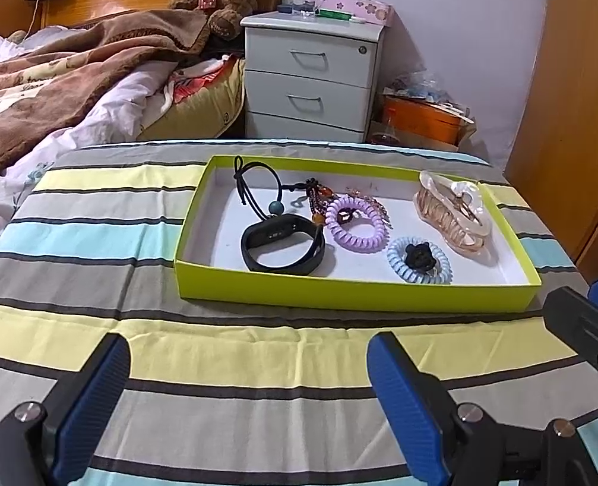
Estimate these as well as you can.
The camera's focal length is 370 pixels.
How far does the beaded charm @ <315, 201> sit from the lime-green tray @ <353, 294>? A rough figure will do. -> 0.12 meters
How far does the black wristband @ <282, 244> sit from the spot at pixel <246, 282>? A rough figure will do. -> 0.07 meters
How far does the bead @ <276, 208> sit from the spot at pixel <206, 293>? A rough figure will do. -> 0.10 meters
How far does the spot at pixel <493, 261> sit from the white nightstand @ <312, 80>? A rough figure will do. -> 0.86 meters
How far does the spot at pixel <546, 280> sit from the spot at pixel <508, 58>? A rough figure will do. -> 1.28 meters
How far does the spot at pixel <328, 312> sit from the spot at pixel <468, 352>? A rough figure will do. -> 0.11 meters
